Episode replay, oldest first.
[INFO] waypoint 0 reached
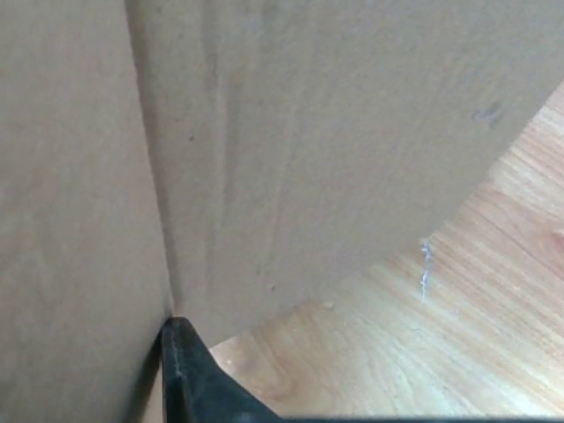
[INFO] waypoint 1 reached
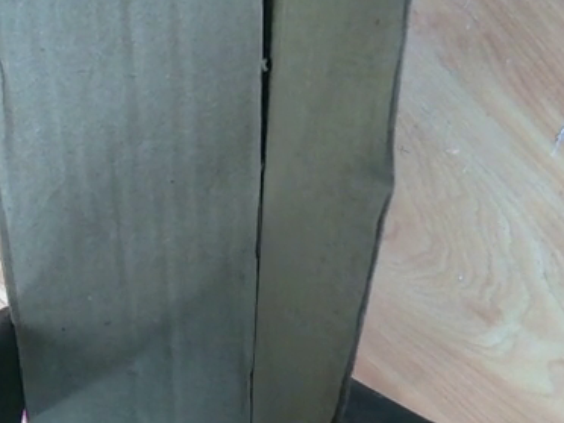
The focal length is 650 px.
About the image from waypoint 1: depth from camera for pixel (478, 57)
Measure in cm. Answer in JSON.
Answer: {"value_cm": 21}
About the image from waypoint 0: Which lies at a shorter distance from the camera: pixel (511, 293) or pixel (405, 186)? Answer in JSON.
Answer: {"value": "pixel (405, 186)"}
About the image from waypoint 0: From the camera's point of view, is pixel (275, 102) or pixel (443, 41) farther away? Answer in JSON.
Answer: {"value": "pixel (443, 41)"}
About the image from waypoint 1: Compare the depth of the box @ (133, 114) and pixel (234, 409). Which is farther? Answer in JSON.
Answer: {"value": "pixel (234, 409)"}
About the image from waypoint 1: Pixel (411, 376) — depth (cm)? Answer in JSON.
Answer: {"value_cm": 24}
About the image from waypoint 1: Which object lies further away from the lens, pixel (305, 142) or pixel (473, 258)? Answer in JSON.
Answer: {"value": "pixel (473, 258)"}
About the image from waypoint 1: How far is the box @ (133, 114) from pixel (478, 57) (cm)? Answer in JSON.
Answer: {"value_cm": 14}
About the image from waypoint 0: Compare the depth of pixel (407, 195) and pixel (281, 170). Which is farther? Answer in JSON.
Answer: {"value": "pixel (407, 195)"}
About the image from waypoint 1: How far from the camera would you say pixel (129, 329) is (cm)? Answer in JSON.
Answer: {"value_cm": 12}
